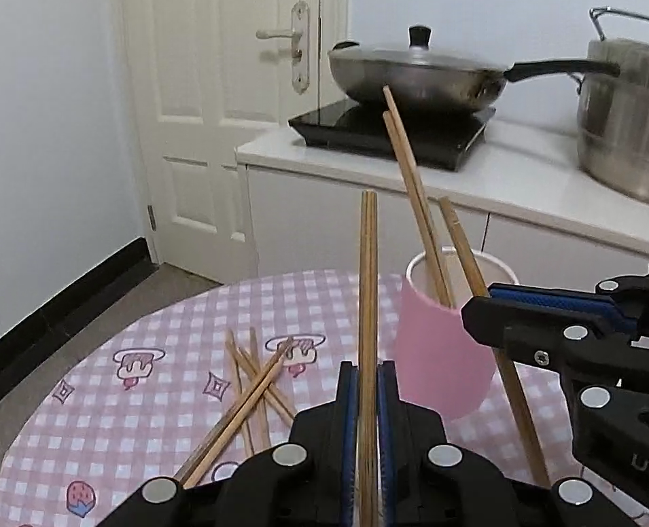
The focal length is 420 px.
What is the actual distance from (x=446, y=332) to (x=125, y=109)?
1617mm

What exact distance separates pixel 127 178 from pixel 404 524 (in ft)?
5.969

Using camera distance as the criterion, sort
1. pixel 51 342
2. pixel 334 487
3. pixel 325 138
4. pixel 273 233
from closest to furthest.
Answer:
1. pixel 334 487
2. pixel 325 138
3. pixel 273 233
4. pixel 51 342

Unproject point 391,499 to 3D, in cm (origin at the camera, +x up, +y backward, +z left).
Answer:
(-4.5, -7.0, -1.2)

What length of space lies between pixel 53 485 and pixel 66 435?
0.164 feet

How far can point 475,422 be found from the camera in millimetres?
297

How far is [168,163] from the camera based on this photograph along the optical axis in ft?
4.887

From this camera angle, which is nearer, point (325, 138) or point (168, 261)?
point (325, 138)

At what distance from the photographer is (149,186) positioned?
1.610m

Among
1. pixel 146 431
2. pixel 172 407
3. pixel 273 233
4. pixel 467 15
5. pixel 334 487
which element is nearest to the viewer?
pixel 334 487

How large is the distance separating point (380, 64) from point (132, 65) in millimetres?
1205

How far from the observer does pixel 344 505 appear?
70mm

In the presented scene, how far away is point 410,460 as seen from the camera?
7.9 centimetres

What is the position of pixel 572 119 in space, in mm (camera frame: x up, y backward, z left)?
(330, -787, -550)

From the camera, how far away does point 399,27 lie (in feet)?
2.865

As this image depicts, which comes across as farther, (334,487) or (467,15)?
(467,15)

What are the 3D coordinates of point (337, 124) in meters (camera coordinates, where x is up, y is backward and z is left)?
(0.214, -0.625, -0.017)

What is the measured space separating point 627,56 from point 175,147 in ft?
4.597

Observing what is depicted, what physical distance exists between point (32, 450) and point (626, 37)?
45.14 inches

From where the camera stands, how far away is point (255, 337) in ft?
1.277

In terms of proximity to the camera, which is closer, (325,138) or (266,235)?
(325,138)

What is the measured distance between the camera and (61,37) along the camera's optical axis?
1.120 metres

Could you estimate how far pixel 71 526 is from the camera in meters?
0.216
